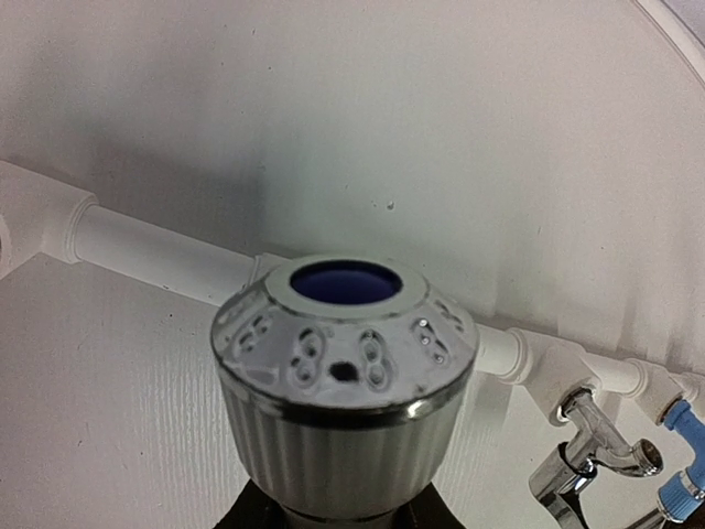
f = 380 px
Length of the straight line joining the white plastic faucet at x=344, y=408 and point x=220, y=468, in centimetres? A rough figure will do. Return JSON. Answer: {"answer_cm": 18}
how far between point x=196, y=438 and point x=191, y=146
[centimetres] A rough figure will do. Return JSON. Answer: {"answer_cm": 15}
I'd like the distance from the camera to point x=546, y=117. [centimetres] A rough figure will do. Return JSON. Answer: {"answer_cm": 23}
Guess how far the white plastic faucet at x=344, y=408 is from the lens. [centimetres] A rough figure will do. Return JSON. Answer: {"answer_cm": 5}
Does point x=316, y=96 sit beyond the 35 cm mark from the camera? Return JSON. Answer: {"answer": false}
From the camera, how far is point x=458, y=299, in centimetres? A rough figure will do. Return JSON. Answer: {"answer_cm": 21}
